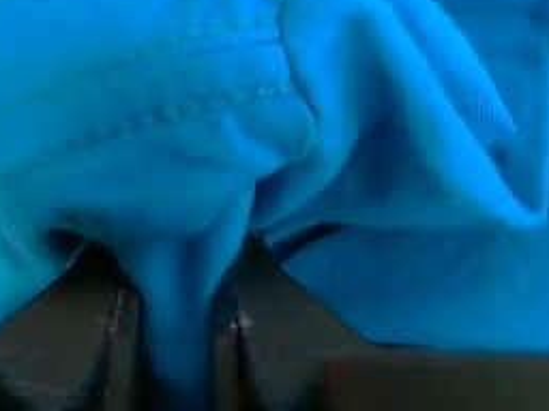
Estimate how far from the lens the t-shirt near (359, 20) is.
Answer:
4.0 inches
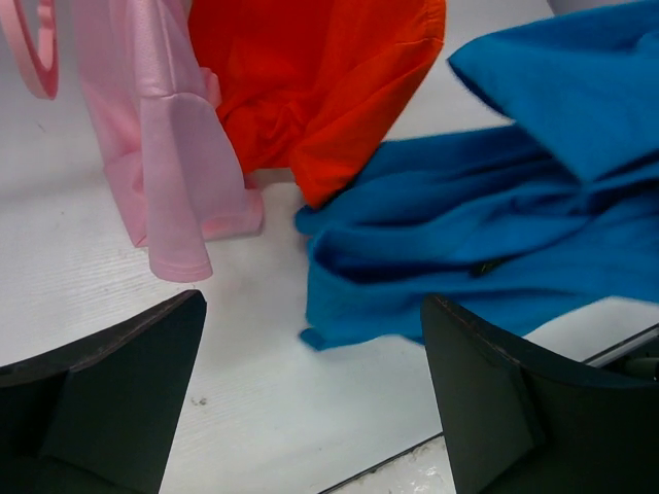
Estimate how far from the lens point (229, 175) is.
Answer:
12.2 inches
